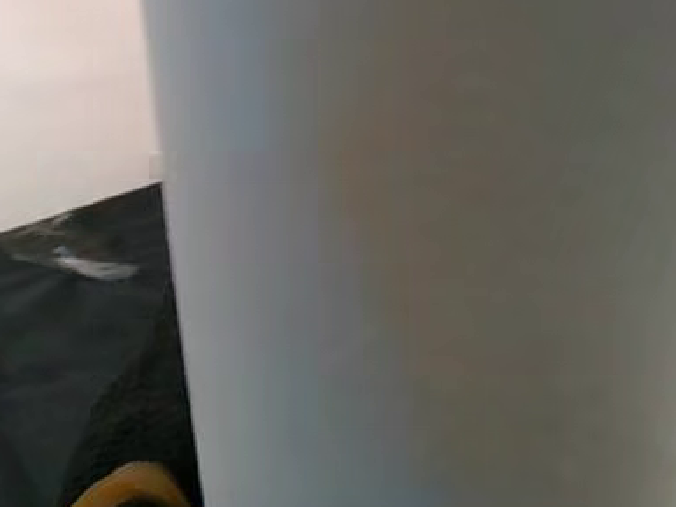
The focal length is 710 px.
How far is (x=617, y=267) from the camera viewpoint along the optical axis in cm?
5.0

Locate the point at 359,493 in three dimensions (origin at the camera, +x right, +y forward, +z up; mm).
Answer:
(2, 63, -21)

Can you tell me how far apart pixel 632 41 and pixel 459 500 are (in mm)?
39

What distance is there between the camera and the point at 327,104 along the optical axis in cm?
4.6

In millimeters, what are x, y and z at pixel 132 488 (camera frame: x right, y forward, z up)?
(-19, 67, -22)

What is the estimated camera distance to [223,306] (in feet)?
0.195

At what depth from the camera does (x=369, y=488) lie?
0.203ft

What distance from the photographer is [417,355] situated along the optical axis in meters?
0.054

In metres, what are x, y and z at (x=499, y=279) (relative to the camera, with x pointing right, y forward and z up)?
(0.011, 0.050, -0.002)

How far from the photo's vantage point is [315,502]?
0.065 metres

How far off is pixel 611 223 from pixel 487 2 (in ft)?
0.056

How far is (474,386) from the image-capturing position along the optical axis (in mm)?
55

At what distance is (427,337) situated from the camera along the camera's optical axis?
5.3cm

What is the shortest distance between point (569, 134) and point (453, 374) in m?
0.020

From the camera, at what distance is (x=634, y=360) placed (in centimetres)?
5.4

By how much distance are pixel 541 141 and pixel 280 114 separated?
0.057ft
